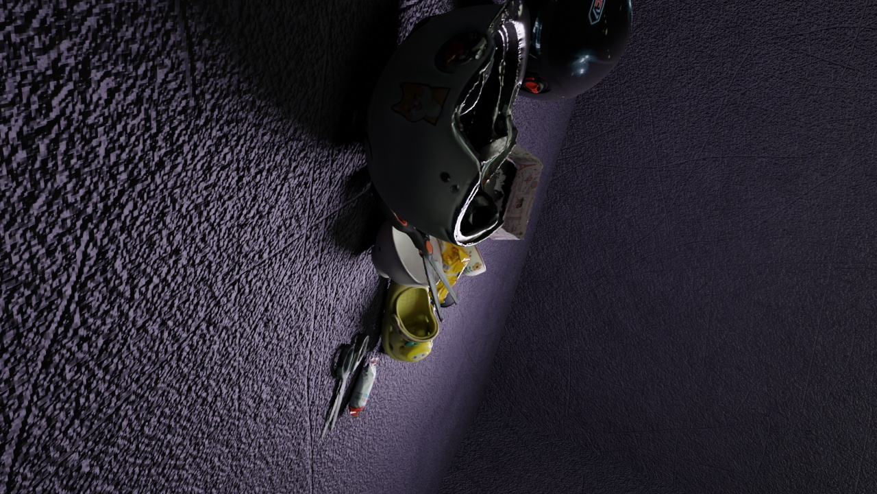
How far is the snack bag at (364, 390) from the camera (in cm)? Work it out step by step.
Opposite edges: (373, 357), (353, 416)
Actual span parallel to the image plane ≈ 10.3 cm
Span in the image = √((373 − 353)² + (416 − 357)²) = 62 px
Focal length ≈ 630 px
Distance = focal length × actual span / span in the image = 630 × 10.3 / 62 = 104.7 cm
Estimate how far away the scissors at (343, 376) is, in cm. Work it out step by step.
Opposite edges: (365, 334), (321, 436)
Actual span parallel to the image plane ≈ 16.8 cm
Span in the image = √((365 − 321)² + (436 − 334)²) = 111 px
Distance = focal length × actual span / span in the image = 630 × 16.8 / 111 = 95.4 cm
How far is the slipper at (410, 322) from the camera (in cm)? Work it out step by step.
Opposite edges: (410, 286), (410, 361)
Actual span parallel to the image plane ≈ 12.5 cm
Span in the image = 361 − 286 = 75 px
Distance = focal length × actual span / span in the image = 630 × 12.5 / 75 = 105.0 cm
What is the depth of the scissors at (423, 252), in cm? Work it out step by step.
Opposite edges: (374, 189), (443, 321)
Actual span parallel to the image plane ≈ 19.7 cm
Span in the image = √((443 − 374)² + (321 − 189)²) = 149 px
Distance = focal length × actual span / span in the image = 630 × 19.7 / 149 = 83.3 cm
